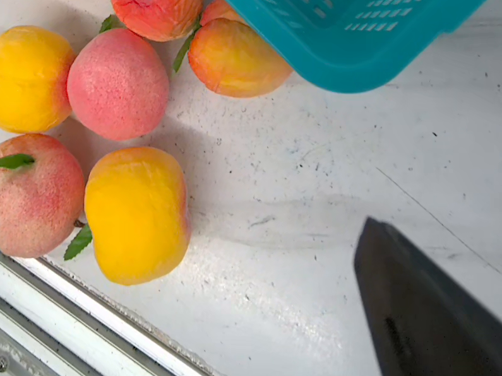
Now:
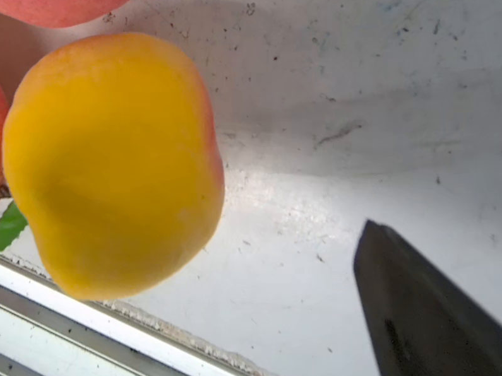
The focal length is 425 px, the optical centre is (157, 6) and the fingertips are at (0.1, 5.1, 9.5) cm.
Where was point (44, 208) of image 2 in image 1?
[102, 228]
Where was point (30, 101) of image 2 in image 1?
[99, 176]
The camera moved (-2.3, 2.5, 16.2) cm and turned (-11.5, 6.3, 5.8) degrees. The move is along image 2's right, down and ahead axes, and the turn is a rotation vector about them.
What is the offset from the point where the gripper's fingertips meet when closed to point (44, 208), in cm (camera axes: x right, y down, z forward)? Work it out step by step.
In image 1: (102, 228)
Lens distortion: small, but non-square pixels can throw off triangulation
Estimated depth ≈ 11.9 cm
Right of the camera ≈ -3.2 cm
Down from the camera ≈ 5.3 cm
Offset = (right, down, depth) - fingertips = (-3.2, 5.3, 11.9) - (0.1, 5.1, 9.5) = (-3.3, 0.2, 2.4) cm
If I closed now, would that point be between the fingertips? no
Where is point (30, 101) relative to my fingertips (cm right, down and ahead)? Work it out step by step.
In image 1: (99, 176)
Lens distortion: small, but non-square pixels can throw off triangulation
Estimated depth ≈ 13.4 cm
Right of the camera ≈ -4.0 cm
Down from the camera ≈ 2.8 cm
Offset = (right, down, depth) - fingertips = (-4.0, 2.8, 13.4) - (0.1, 5.1, 9.5) = (-4.1, -2.3, 3.9) cm
If I closed now, would that point be between the fingertips? no
